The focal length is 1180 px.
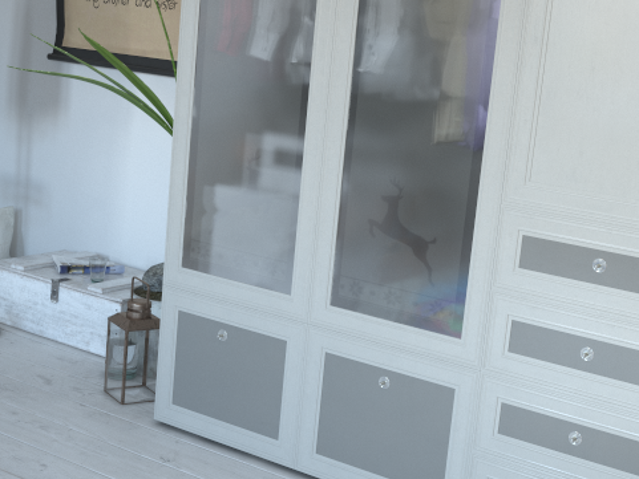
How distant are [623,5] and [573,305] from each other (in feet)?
2.06

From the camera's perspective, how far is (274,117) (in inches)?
215

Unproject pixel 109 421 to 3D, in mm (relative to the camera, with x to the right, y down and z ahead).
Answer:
(-574, 498, 3219)

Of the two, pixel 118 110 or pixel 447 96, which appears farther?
pixel 447 96

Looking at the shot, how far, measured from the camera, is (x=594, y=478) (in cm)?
251

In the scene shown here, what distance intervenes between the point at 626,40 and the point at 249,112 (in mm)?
3699

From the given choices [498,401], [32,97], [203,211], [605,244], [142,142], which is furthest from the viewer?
[203,211]

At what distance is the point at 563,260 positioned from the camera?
8.19ft

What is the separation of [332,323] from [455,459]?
44 centimetres

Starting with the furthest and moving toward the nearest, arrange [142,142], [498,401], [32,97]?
[32,97] > [142,142] > [498,401]

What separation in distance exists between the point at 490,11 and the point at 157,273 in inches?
89.6

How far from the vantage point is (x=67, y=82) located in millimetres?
4333

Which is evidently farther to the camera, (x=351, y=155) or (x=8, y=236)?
(x=351, y=155)

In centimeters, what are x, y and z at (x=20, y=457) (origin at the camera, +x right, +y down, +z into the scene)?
(-74, 54, 292)

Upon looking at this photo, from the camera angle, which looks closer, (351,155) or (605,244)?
(605,244)

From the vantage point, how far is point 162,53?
4.01 meters

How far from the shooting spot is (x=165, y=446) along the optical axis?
121 inches

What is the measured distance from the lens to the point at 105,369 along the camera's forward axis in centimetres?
345

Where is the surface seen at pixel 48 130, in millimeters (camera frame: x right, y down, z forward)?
(-1017, -408, 4417)

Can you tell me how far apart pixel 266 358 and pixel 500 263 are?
0.72 metres

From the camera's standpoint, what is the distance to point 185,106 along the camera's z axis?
9.99 ft

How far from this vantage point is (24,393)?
3378 millimetres
